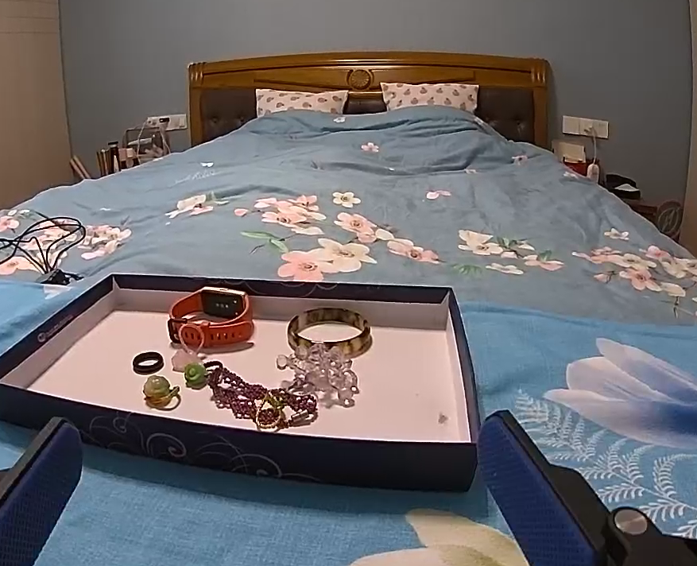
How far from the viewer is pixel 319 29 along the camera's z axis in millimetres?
2194

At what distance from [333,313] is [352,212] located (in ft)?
1.950

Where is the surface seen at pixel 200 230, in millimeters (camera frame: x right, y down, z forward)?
(-231, -84, 741)

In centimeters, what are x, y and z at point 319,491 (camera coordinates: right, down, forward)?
(-1.2, 10.2, 22.5)

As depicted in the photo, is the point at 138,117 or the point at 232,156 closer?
the point at 232,156

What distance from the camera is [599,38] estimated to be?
1962mm

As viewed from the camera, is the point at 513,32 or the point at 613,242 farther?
the point at 513,32

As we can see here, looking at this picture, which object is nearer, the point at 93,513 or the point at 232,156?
the point at 93,513

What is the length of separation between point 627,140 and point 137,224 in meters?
2.296

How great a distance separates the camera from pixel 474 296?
1.975ft

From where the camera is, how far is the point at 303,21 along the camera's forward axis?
7.195 ft

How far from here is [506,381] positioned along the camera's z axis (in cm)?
31.1

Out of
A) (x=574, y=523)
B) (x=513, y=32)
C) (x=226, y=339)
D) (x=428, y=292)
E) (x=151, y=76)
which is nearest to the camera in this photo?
(x=574, y=523)

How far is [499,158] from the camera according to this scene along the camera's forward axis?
1743 millimetres

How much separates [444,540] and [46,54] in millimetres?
3146

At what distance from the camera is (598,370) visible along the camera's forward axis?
0.319m

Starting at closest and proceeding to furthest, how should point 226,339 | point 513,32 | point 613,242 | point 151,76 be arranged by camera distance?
1. point 226,339
2. point 613,242
3. point 513,32
4. point 151,76

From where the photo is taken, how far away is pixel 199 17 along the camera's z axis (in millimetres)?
2249

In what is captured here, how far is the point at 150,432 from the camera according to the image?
0.229 metres

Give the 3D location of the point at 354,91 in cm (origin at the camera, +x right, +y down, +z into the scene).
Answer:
(4.5, -90.3, 218.8)

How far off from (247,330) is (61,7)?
122.01 inches

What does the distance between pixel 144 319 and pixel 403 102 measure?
6.267ft

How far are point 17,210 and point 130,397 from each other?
1.138 meters
